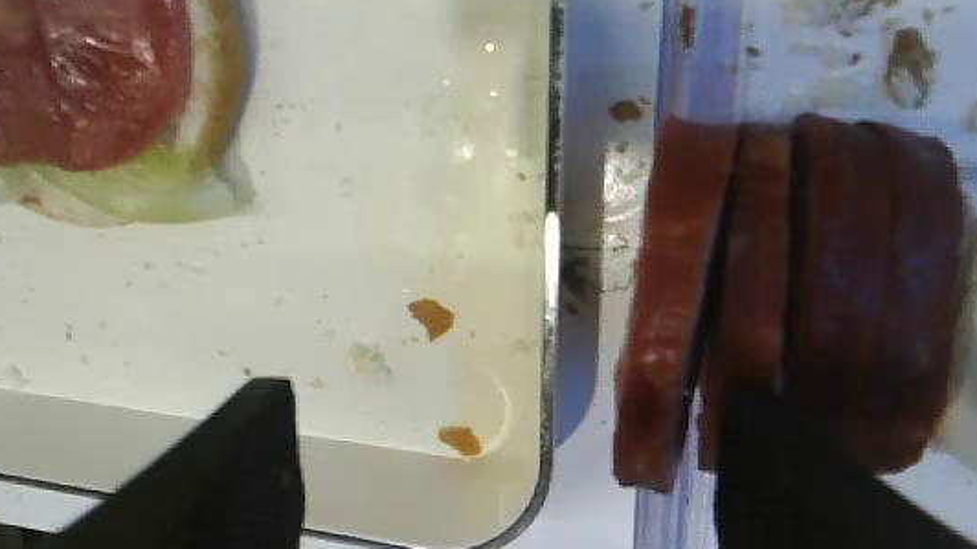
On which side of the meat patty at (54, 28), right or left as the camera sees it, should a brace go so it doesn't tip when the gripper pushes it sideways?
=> left
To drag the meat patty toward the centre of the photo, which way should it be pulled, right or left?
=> right
